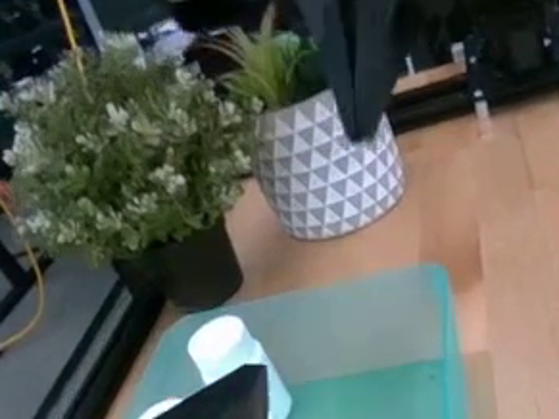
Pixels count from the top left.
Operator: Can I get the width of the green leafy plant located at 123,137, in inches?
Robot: 6.8 in
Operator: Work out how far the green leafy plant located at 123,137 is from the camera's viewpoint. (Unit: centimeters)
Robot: 41.1 cm
